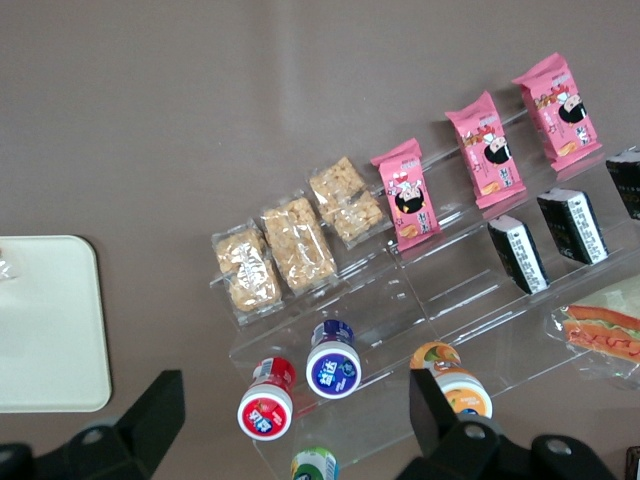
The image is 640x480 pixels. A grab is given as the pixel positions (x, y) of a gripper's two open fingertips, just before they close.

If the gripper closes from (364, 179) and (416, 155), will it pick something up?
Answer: No

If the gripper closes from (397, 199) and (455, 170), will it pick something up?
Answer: No

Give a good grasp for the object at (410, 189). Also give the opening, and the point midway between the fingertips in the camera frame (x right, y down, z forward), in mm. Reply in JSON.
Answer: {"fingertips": [[379, 212], [430, 187]], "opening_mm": 70, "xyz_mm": [101, -51, 484]}

